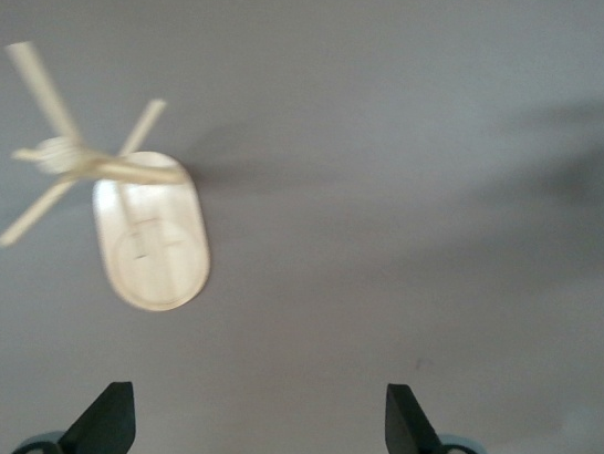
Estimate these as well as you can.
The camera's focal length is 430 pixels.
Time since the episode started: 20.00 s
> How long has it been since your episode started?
It has been 20.00 s since the episode started.
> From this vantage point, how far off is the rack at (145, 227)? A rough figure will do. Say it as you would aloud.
Fifty-eight centimetres.
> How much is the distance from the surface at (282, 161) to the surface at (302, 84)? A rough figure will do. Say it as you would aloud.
Eleven centimetres.
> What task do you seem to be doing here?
Unclear, perhaps approaching the pegged stand
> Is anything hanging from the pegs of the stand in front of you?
No
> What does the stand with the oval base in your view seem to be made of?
Light-coloured wood
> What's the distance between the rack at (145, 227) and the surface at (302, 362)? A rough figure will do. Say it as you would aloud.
Thirty centimetres.
